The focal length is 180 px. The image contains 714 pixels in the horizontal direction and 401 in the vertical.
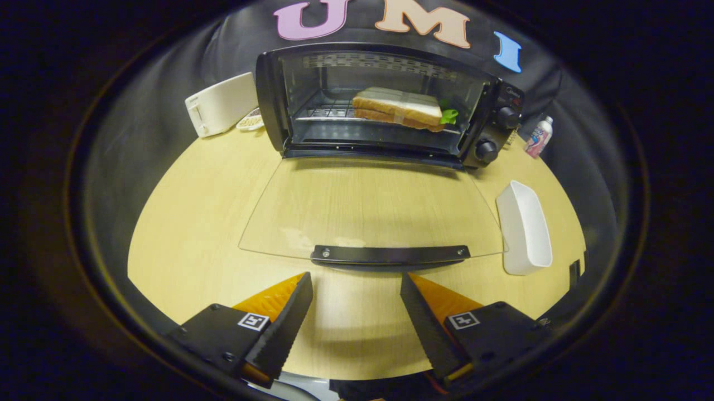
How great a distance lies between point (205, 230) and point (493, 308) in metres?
0.306

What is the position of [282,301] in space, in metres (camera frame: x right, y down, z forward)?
(-0.050, 0.067, 0.093)

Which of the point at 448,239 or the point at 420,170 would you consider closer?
the point at 448,239

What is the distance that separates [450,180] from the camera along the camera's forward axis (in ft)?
0.826

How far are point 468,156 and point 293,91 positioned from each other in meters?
0.269

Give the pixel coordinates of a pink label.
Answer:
[540,136]

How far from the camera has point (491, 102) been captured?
0.144 meters

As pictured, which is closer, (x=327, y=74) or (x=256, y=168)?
(x=256, y=168)

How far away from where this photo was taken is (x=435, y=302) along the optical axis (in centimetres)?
9.1

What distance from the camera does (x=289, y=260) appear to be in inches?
6.61

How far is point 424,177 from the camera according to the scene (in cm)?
25.1

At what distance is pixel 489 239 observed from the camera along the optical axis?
0.189 meters

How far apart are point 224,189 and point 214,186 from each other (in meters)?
0.030

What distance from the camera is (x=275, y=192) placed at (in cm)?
22.2

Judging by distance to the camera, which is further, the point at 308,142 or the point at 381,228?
the point at 308,142

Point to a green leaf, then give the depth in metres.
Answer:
(449,117), 0.182 metres

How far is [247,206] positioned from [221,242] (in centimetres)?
6.5

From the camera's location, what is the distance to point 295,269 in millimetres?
162

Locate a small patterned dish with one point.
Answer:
[251, 120]

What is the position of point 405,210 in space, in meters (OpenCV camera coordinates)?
(0.052, 0.004, 0.212)
